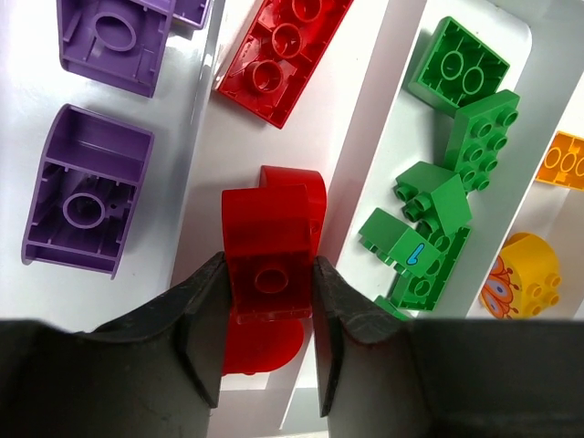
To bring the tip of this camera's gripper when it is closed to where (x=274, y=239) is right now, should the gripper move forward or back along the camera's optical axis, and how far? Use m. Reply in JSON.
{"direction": "back", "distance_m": 0.020}

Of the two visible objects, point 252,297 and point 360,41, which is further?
point 360,41

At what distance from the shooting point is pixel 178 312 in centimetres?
8.5

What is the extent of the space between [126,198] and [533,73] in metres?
0.23

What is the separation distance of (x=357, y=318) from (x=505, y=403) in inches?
2.08

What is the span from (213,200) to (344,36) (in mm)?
102

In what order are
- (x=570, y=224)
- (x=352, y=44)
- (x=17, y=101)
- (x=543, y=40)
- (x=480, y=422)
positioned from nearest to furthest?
(x=480, y=422), (x=17, y=101), (x=352, y=44), (x=543, y=40), (x=570, y=224)

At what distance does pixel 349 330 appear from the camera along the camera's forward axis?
0.07 m

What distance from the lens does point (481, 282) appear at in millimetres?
218

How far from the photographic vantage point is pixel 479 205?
22.5cm

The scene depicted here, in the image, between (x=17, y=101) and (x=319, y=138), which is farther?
(x=319, y=138)

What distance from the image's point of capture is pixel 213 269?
0.402 feet

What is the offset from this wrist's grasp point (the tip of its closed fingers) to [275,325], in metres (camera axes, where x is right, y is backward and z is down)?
(0.000, -0.031, 0.035)

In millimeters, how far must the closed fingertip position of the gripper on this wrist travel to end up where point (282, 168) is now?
56

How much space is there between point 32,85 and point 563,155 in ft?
0.95

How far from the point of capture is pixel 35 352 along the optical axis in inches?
1.50

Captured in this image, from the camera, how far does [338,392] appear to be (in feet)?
0.25

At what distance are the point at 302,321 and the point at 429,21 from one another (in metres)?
0.17

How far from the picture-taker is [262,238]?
0.13 metres

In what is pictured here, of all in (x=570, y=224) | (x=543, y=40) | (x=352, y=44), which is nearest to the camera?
(x=352, y=44)

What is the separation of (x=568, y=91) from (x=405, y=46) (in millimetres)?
102

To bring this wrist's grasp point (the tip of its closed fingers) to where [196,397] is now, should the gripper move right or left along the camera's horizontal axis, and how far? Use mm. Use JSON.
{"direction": "left", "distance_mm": 18}

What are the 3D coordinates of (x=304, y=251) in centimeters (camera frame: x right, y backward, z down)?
(0.7, -13.1, 1.0)

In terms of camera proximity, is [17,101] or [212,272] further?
[17,101]

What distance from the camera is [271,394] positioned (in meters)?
0.22

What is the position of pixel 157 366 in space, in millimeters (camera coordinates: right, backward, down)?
(-23, -64, 26)

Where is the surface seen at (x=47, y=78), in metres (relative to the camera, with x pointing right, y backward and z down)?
(-0.094, -0.140, -0.057)
